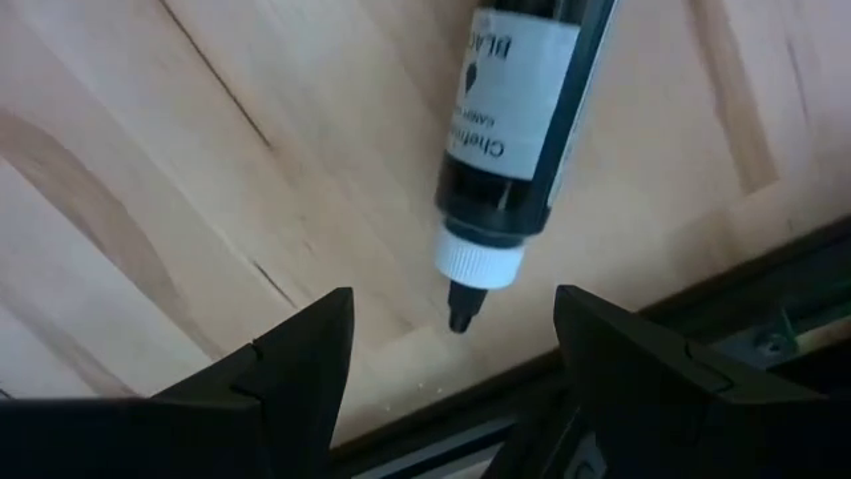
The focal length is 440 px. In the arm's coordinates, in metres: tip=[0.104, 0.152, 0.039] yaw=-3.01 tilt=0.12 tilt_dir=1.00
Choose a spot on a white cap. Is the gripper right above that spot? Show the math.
White cap: at (483, 266)
Going straight down, the gripper lands at: (464, 269)
Error right in the picture ≈ 0.006 m
Error up in the picture ≈ 0.000 m
Picture right, in the arm's axes = (cos(yaw), sin(yaw)) = (cos(-3.01), sin(-3.01)) = (-0.991, -0.131)
Picture up, in the arm's axes = (-sin(yaw), cos(yaw)) = (0.131, -0.991)
Move = error right × picture right + error up × picture up = 0.006 × (-0.991, -0.131) + 0.000 × (0.131, -0.991) = (-0.006, -0.001) m
Goal = tip + move = (0.104, 0.152) + (-0.006, -0.001) = (0.098, 0.151) m
Distance to move = √((-0.006)² + (-0.001)²) = 0.006 m
Lined up (within 0.02 m)? 0.006 < 0.02, so yes
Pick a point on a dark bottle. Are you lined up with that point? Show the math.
Dark bottle: at (529, 59)
Going straight down, the gripper lands at: (464, 269)
Error right in the picture ≈ 0.013 m
Error up in the picture ≈ 0.057 m
Picture right, in the arm's axes = (cos(yaw), sin(yaw)) = (cos(-3.01), sin(-3.01)) = (-0.991, -0.131)
Picture up, in the arm's axes = (-sin(yaw), cos(yaw)) = (0.131, -0.991)
Move = error right × picture right + error up × picture up = 0.013 × (-0.991, -0.131) + 0.057 × (0.131, -0.991) = (-0.005, -0.058) m
Goal = tip + move = (0.104, 0.152) + (-0.005, -0.058) = (0.099, 0.094) m
Distance to move = √((-0.005)² + (-0.058)²) = 0.058 m
Lined up (within 0.02 m)? 0.058 ≥ 0.02, so no
